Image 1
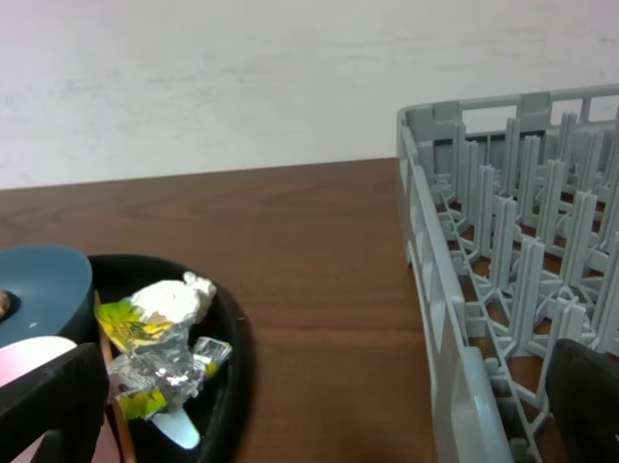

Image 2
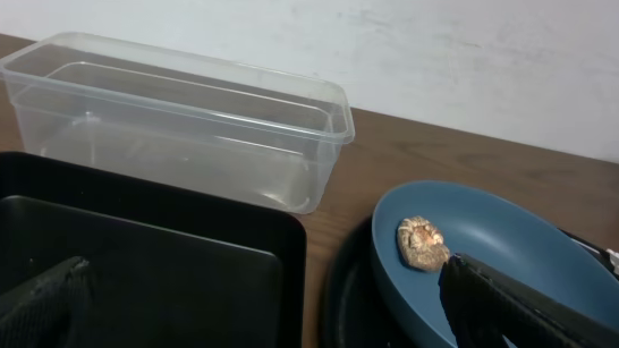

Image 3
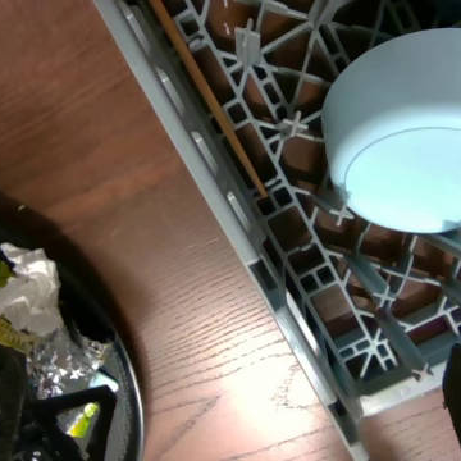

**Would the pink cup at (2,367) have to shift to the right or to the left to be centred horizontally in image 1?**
right

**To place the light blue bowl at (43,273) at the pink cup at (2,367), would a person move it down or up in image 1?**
down

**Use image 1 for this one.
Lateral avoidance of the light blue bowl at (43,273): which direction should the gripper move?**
right

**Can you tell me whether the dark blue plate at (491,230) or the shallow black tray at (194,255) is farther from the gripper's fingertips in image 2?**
the dark blue plate

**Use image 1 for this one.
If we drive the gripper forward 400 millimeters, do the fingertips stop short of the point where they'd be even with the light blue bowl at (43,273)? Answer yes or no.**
no

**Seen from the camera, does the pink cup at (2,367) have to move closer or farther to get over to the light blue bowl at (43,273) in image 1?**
farther

